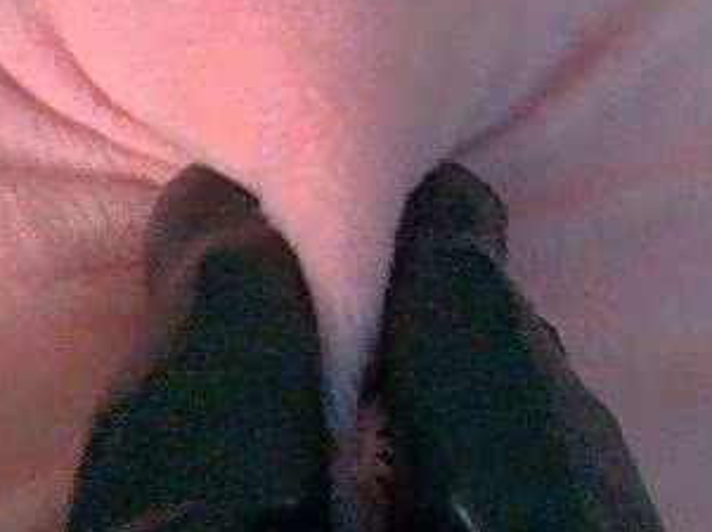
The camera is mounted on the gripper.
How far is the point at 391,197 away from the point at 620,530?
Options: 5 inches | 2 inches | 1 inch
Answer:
1 inch
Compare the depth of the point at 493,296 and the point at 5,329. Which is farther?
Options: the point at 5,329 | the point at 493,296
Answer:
the point at 5,329
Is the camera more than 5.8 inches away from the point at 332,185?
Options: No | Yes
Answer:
No
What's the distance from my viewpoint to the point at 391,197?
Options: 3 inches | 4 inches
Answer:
3 inches
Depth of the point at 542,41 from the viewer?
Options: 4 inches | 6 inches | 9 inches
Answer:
4 inches
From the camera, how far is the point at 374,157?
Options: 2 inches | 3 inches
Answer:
3 inches
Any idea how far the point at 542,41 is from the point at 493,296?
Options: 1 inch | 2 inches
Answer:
2 inches
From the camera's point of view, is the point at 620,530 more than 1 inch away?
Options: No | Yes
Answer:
Yes
